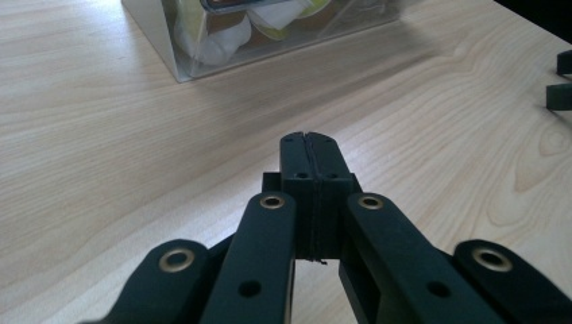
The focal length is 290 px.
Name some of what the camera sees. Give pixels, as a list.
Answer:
- clear box (223,34)

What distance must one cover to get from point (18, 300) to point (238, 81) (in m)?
0.177

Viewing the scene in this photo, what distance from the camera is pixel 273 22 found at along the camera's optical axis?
0.194 metres

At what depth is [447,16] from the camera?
1.157 feet

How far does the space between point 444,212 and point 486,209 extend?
33 millimetres

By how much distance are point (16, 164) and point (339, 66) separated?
0.235 m

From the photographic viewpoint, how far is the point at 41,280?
13.2 cm

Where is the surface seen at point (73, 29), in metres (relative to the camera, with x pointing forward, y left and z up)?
(0.229, 0.168, 0.105)

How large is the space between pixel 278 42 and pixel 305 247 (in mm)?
186

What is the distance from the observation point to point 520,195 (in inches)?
8.23

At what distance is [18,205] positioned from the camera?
0.148 meters

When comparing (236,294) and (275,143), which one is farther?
(275,143)

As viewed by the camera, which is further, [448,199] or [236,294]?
[448,199]

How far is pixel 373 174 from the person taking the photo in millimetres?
197

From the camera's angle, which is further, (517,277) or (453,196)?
(453,196)

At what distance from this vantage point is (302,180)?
0.085 metres

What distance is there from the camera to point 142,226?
0.153 m

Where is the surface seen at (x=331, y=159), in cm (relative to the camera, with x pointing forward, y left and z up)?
(9.7, -1.5, 0.1)
